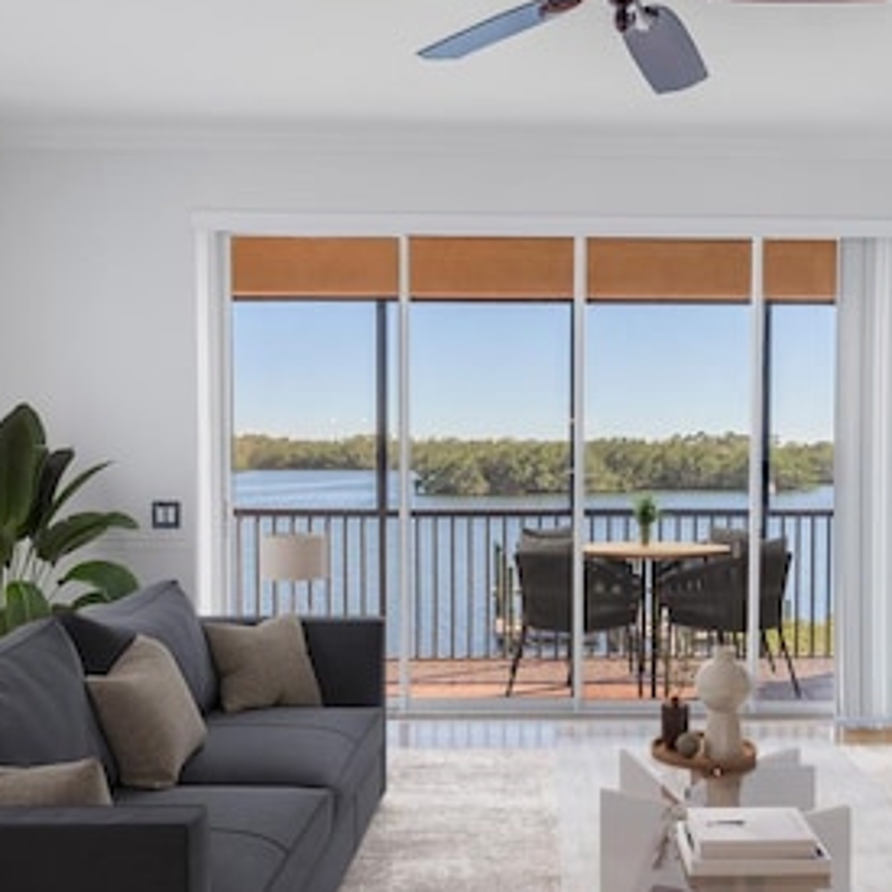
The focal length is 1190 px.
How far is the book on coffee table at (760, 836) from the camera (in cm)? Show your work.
Endpoints: (684, 833), (815, 833)
True size ≈ 30.0 cm
Size in the image = 815 − 684 = 131 px
Distance = focal length × true size ÷ size in the image = 1190 × 30.0 ÷ 131 = 272.5 cm
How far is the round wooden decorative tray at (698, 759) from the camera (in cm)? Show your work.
Endpoints: (649, 746), (757, 764)
True size ≈ 30.8 cm
Size in the image = √((757 − 649)² + (764 − 746)²) = 109 px
Distance = focal length × true size ÷ size in the image = 1190 × 30.8 ÷ 109 = 336.3 cm
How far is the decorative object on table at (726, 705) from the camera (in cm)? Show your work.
Endpoints: (723, 646), (723, 763)
True size ≈ 32.3 cm
Size in the image = 763 − 646 = 117 px
Distance = focal length × true size ÷ size in the image = 1190 × 32.3 ÷ 117 = 328.5 cm
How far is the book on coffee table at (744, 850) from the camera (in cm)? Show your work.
Endpoints: (679, 855), (829, 858)
True size ≈ 33.8 cm
Size in the image = √((829 − 679)² + (858 − 855)²) = 150 px
Distance = focal length × true size ÷ size in the image = 1190 × 33.8 ÷ 150 = 268.1 cm
